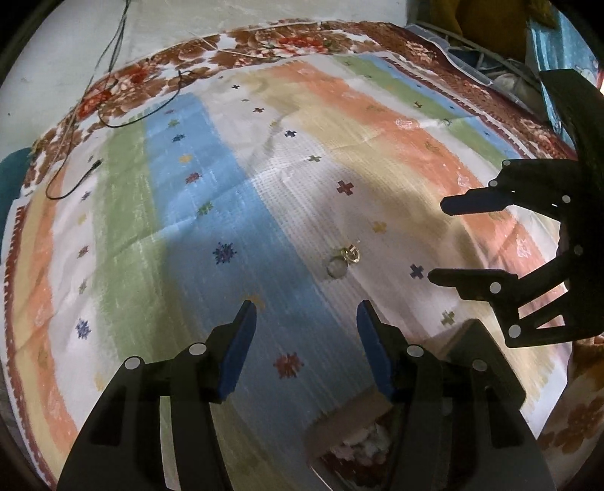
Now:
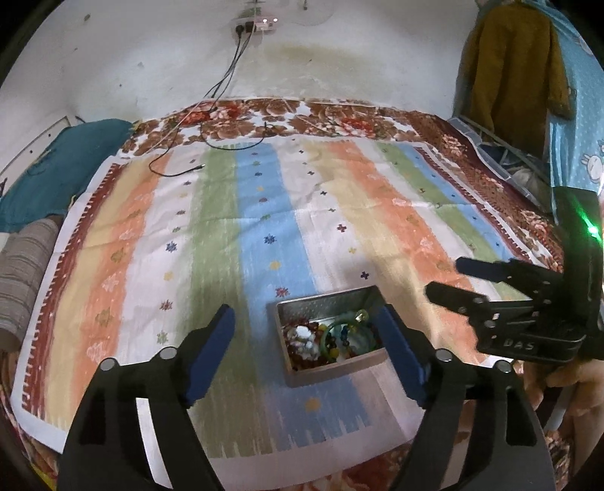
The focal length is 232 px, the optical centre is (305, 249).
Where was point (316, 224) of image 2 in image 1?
[299, 192]
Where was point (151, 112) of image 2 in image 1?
[48, 122]
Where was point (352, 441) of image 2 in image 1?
out of view
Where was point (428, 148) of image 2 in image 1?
[394, 56]
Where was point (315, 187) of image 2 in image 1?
[273, 128]
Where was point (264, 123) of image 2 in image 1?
[178, 72]
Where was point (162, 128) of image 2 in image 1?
[60, 135]
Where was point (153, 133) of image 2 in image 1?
[51, 146]
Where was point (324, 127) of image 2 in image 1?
[258, 53]
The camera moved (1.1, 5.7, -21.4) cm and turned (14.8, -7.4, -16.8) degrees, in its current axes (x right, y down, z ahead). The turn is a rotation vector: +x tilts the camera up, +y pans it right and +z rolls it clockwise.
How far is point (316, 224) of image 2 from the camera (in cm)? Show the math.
Same point in image 1: (299, 192)
Lens distortion: small
With the camera's turn undone = (299, 192) rotated by (-14.8, 7.4, 16.8) degrees = (336, 257)
Shift in y = 257 - 224 = 33 px
Pixels from centre = 257 - 249 = 8 px
Depth = (focal length * move down - pixels from centre * move ahead) / shift = (232 * 5.7 - 8 * (-21.4)) / 33 = (1322.4 - (-171.2)) / 33 = 1493.6 / 33 = 45.3 cm
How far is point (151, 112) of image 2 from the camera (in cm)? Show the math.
Same point in image 1: (48, 122)
Lens distortion: too large to triangulate
Depth by eye ≈ 73.9 cm
